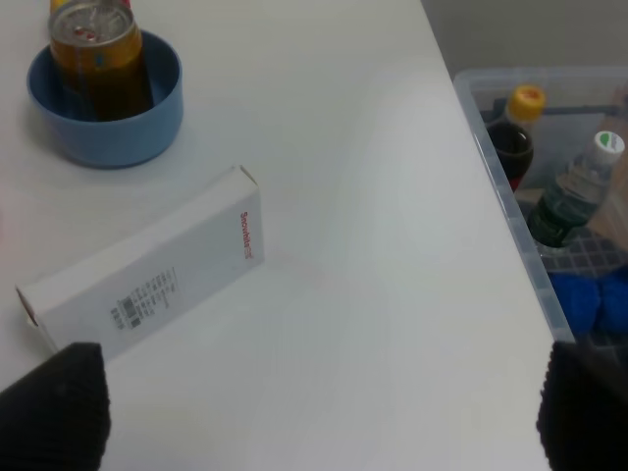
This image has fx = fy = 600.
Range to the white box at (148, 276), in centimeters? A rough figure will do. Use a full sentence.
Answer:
In camera coordinates, the white box at (148, 276) has a depth of 36 centimeters.
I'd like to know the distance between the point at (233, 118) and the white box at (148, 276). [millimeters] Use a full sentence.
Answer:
Between the point at (233, 118) and the white box at (148, 276), the distance is 219 millimeters.
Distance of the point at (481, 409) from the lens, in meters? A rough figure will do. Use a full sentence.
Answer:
Looking through the camera, the point at (481, 409) is about 0.40 meters away.
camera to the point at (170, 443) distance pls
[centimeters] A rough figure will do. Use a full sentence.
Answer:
Relative to the camera, the point at (170, 443) sits at a depth of 36 centimeters.
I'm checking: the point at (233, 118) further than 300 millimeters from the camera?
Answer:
Yes.
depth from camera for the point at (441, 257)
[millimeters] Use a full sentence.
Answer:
In this image, the depth of the point at (441, 257) is roughly 470 millimeters.
